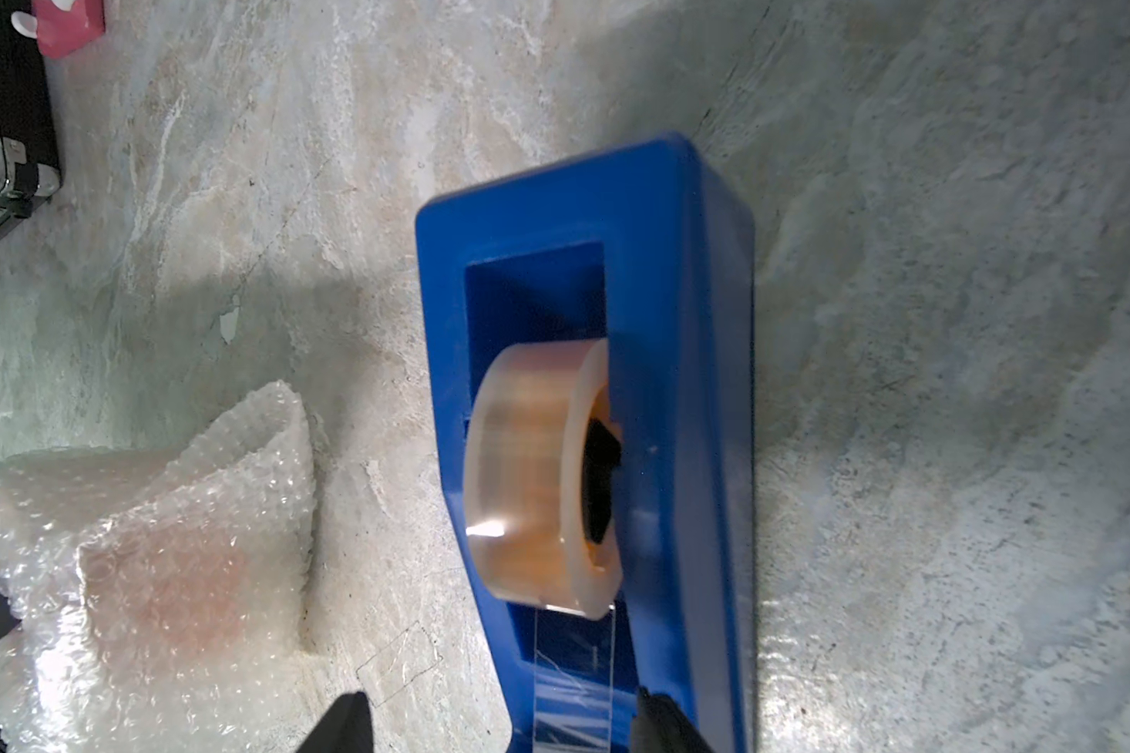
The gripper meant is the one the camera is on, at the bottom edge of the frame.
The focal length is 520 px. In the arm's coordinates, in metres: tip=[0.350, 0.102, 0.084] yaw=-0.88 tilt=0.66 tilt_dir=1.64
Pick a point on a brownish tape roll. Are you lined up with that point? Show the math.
Brownish tape roll: at (541, 395)
Where the gripper would land if lowered vertically: (555, 657)
Error right in the image ≈ 0.007 m (measured in the arm's xy plane; from this camera angle, the point appears left of the landing spot)
Error up in the image ≈ 0.055 m
Image right, in the arm's axes = (cos(yaw), sin(yaw)) = (cos(-0.88), sin(-0.88)) = (0.637, -0.771)
Image up, in the arm's axes = (-sin(yaw), cos(yaw)) = (0.771, 0.637)
Move = error right * image right + error up * image up = 0.007 * (0.637, -0.771) + 0.055 * (0.771, 0.637) = (0.047, 0.030) m
New position = tip + move = (0.350, 0.102) + (0.047, 0.030) = (0.397, 0.132) m
Length of the move = sqrt(0.047^2 + 0.030^2) = 0.056 m
Lined up (within 0.02 m)? 0.056 >= 0.02, so no
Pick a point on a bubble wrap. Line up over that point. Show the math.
Bubble wrap: at (140, 552)
Where the gripper would land if lowered vertically: (555, 657)
Error right in the image ≈ -0.140 m
Error up in the image ≈ 0.003 m
Image right, in the arm's axes = (cos(yaw), sin(yaw)) = (cos(-0.88), sin(-0.88)) = (0.637, -0.771)
Image up, in the arm's axes = (-sin(yaw), cos(yaw)) = (0.771, 0.637)
Move = error right * image right + error up * image up = -0.140 * (0.637, -0.771) + 0.003 * (0.771, 0.637) = (-0.087, 0.110) m
New position = tip + move = (0.350, 0.102) + (-0.087, 0.110) = (0.263, 0.212) m
Length of the move = sqrt((-0.087)^2 + 0.110^2) = 0.140 m
Already lined up (within 0.02 m)? 0.140 >= 0.02, so no
